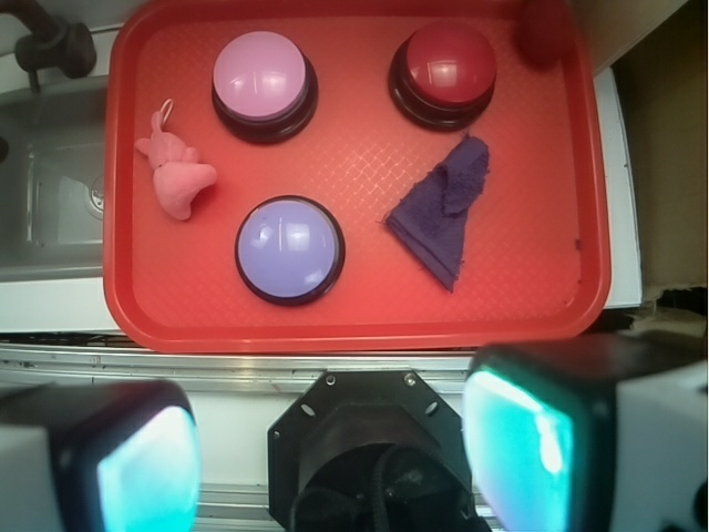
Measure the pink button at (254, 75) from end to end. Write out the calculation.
Real size ≈ 7.3 cm
Edges: (214, 75), (305, 75)
Apparent size = 305 - 214 = 91 px
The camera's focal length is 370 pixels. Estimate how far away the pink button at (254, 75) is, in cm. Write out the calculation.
Distance from the camera = focal length × real size / apparent size = 370 × 7.3 / 91 = 29.7 cm
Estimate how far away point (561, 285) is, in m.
0.307
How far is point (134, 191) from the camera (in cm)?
31.4
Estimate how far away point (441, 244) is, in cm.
30.9
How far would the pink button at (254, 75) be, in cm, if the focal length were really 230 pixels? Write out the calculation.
Distance from the camera = focal length × real size / apparent size = 230 × 7.3 / 91 = 18.5 cm
